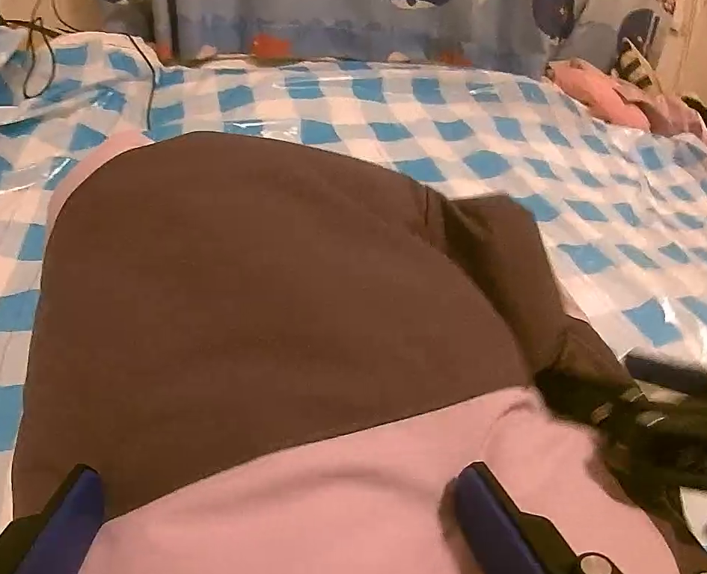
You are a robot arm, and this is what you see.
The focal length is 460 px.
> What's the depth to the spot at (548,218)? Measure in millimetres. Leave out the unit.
545
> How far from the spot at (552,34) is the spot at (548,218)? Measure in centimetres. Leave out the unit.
83
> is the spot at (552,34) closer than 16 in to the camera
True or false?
false
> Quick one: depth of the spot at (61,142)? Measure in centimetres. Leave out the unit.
51
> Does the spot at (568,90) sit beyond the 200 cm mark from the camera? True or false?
false
